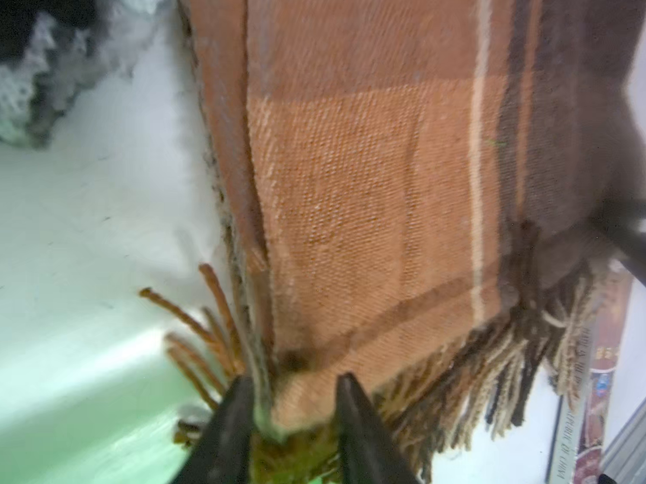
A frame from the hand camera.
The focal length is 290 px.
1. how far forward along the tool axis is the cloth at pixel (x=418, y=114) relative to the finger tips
About 2.1 in along the axis.
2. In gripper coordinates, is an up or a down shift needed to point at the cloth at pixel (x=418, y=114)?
It's up.
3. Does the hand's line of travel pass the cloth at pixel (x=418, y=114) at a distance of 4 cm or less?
no
